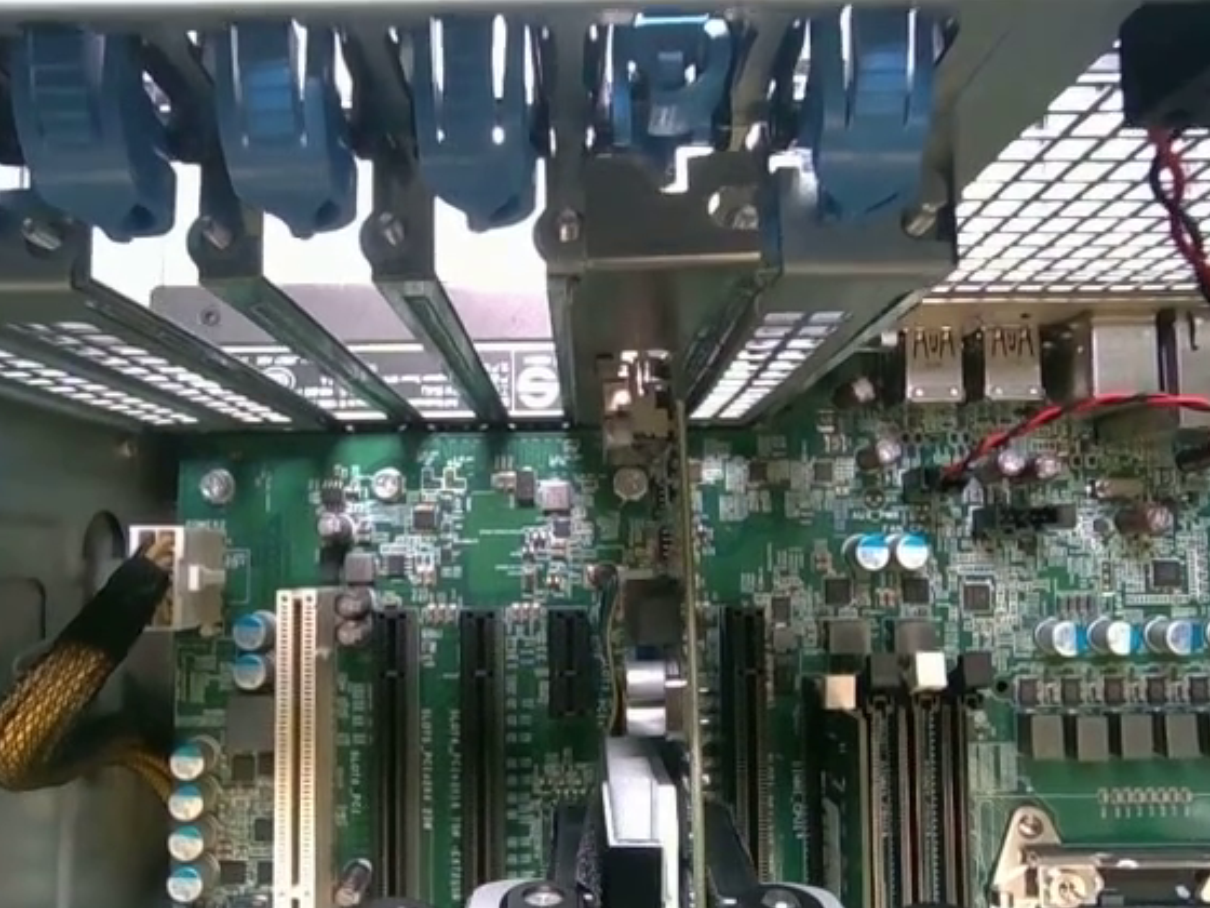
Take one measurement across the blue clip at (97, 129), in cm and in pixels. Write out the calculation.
Real size ≈ 1.4 cm
Edges: (22, 146), (157, 116)
Size in pixels = √((157 - 22)² + (146 - 116)²) = 138 px
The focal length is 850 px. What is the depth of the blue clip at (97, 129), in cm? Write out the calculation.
Depth = focal length × real size / size in pixels = 850 × 1.4 / 138 = 8.6 cm
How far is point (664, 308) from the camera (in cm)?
11.3
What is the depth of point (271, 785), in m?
0.20
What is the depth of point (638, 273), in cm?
9.9
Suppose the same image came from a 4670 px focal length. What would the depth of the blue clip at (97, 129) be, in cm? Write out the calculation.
Depth = focal length × real size / size in pixels = 4670 × 1.4 / 138 = 47.4 cm
